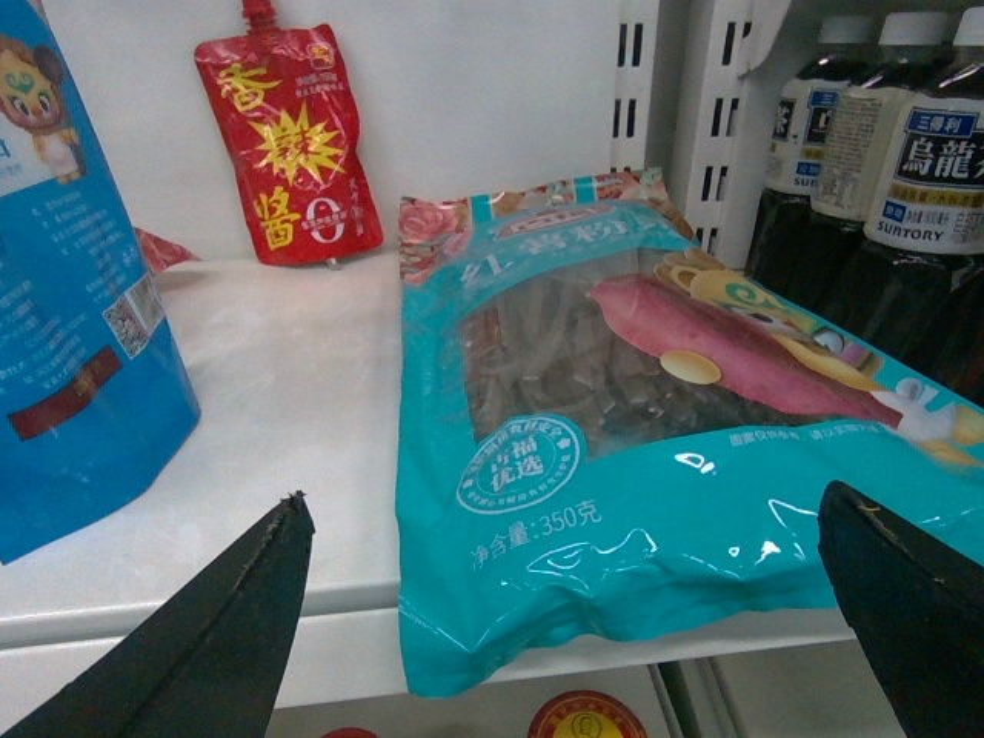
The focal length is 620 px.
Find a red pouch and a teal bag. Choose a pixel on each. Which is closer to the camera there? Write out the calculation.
Red pouch: pixel (294, 146), depth ≈ 41.2 cm
Teal bag: pixel (615, 446), depth ≈ 19.1 cm
Depths: 19.1 < 41.2
Closer to the camera: teal bag
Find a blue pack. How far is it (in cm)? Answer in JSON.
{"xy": [77, 308], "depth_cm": 20.6}
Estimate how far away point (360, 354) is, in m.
0.325
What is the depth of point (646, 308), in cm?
24.8
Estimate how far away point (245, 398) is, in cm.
29.0
